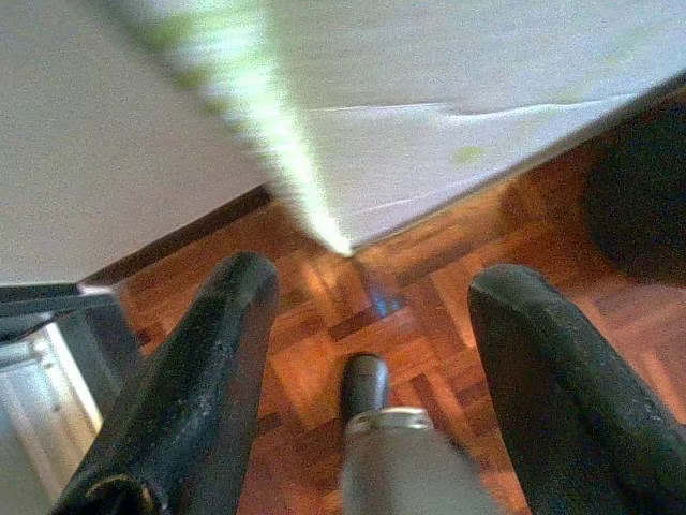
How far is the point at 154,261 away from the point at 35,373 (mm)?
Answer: 268
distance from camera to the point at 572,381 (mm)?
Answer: 62
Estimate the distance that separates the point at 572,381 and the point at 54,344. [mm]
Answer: 818
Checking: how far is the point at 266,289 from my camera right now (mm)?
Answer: 92
